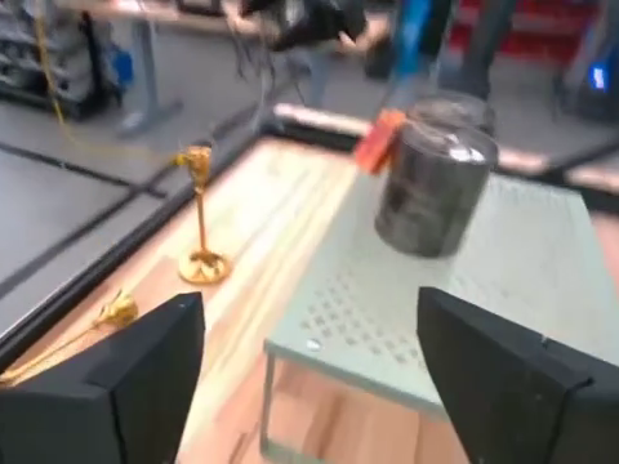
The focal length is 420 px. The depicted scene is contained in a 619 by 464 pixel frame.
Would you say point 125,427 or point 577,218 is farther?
point 577,218

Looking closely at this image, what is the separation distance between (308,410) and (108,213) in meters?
1.96

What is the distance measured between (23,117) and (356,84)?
100.63 inches

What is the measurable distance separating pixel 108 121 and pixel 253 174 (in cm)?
266.9

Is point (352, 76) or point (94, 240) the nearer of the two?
point (94, 240)

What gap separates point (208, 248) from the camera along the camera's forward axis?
57.2cm

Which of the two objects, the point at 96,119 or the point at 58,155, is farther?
the point at 96,119

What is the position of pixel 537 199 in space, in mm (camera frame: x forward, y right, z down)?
(461, 240, -35)

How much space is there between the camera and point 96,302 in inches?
18.58

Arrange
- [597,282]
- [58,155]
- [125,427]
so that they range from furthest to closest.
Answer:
[58,155] > [597,282] > [125,427]

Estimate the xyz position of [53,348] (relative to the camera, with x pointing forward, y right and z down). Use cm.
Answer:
(41.6, -27.0, 12.3)

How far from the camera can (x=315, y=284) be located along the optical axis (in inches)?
12.38

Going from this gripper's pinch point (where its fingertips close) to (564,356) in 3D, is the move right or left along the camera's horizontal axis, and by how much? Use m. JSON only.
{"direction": "right", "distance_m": 0.040}

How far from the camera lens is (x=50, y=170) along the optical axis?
91.02 inches

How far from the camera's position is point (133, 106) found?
10.464 feet

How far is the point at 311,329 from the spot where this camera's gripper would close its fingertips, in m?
0.18

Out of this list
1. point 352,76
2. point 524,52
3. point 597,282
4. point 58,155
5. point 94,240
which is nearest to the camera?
point 597,282

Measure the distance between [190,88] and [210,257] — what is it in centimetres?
343.7

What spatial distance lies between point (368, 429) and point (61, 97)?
10.723ft

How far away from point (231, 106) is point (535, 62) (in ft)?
9.79

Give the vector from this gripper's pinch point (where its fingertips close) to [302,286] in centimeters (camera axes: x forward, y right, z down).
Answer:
(20.1, -0.7, 2.1)

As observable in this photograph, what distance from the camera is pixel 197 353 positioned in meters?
0.10

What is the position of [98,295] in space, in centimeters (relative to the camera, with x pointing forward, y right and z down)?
(47.9, -25.3, 7.6)

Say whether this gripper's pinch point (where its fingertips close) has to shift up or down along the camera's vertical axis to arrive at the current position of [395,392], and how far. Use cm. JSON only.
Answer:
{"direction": "down", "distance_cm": 7.6}

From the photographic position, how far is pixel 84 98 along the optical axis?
116.34 inches

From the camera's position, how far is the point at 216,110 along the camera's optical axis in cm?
327.9

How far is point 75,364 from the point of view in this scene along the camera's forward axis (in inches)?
2.44
